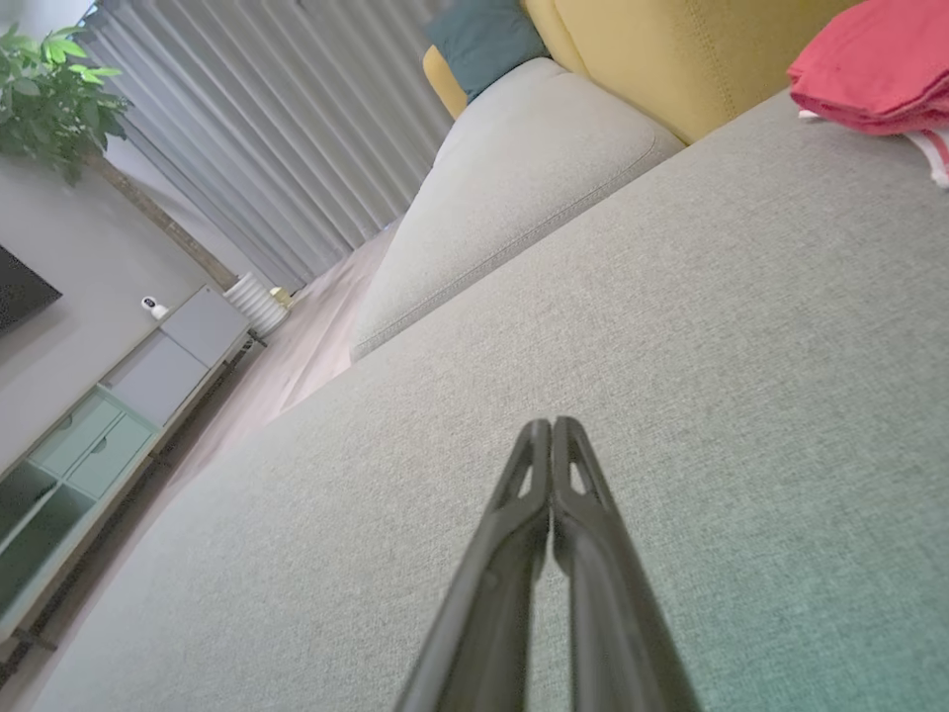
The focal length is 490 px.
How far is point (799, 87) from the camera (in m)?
0.251
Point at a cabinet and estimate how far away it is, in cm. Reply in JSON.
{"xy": [91, 425], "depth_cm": 198.0}
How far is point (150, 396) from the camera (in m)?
2.278
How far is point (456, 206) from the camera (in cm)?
77.1
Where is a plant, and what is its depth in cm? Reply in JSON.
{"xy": [42, 90], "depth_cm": 235.3}
